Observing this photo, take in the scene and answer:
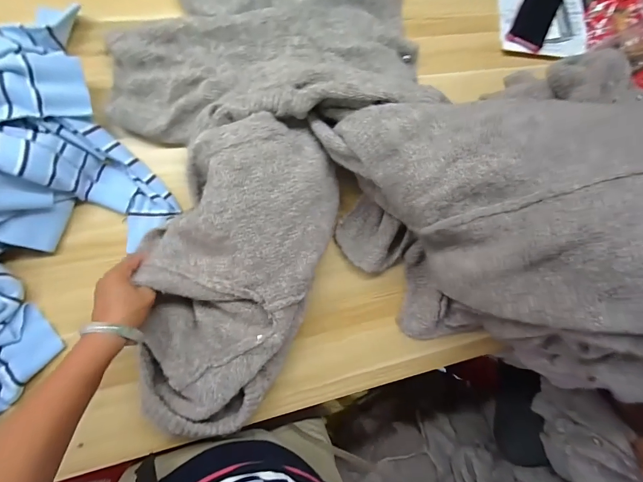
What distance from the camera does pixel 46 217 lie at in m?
0.48

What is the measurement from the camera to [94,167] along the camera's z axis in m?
0.50

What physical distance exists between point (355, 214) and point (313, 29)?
0.32m

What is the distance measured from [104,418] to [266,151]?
0.48m

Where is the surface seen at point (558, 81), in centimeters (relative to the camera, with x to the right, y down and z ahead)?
(42.4, -28.7, 57.7)

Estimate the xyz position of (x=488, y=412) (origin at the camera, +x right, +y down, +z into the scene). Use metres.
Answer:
(0.509, 0.519, 1.032)

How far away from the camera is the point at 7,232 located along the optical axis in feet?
1.49

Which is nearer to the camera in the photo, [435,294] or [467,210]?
[467,210]

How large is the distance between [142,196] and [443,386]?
1.01m

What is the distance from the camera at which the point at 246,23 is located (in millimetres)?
517

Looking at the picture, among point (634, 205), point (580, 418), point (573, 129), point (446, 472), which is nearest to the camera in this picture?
point (634, 205)

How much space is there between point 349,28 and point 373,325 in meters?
0.52

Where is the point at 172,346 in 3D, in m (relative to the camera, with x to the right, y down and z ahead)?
(-0.205, 0.144, 0.462)

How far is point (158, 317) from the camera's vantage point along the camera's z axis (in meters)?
0.47

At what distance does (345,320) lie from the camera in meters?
0.60

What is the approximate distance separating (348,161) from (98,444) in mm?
573

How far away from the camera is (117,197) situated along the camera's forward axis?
0.51 m

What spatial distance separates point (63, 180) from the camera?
0.46m

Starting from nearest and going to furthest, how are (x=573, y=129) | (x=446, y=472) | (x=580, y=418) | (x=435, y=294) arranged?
1. (x=573, y=129)
2. (x=435, y=294)
3. (x=580, y=418)
4. (x=446, y=472)

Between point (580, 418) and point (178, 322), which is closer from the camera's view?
point (178, 322)

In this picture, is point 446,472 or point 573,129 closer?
point 573,129

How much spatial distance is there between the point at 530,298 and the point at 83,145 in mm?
670

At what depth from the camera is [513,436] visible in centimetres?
92.0
